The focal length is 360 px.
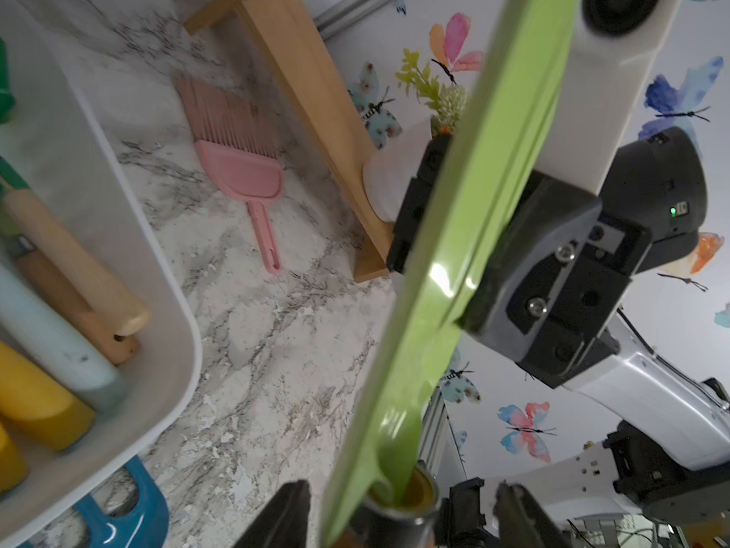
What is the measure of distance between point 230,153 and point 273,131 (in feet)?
0.372

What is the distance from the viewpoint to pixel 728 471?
0.879ft

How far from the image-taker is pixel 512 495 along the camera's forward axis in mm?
81

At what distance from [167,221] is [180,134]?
90 mm

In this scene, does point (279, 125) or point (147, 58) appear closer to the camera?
point (147, 58)

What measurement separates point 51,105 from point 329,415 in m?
0.385

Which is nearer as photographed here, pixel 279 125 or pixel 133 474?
pixel 133 474

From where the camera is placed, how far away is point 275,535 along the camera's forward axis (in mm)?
75

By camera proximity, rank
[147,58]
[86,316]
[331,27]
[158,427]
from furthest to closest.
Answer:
[331,27], [147,58], [86,316], [158,427]

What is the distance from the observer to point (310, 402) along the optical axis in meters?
0.451

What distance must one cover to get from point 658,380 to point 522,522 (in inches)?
9.97

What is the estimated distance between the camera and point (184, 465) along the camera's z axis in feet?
0.979

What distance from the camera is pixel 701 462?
0.899ft

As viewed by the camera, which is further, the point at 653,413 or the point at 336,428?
the point at 336,428

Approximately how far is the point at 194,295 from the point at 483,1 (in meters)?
0.627

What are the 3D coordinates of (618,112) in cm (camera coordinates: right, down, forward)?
(8.1, -4.8, 11.1)

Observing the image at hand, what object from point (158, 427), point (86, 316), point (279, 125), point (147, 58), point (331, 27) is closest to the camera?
point (158, 427)

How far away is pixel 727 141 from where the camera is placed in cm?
50.3

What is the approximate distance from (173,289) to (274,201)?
0.802 ft

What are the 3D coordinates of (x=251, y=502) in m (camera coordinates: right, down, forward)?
(-0.105, 0.201, 0.341)

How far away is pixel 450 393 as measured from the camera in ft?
3.053

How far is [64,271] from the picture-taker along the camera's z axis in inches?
9.11

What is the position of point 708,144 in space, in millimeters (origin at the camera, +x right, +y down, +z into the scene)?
(528, -187, 514)
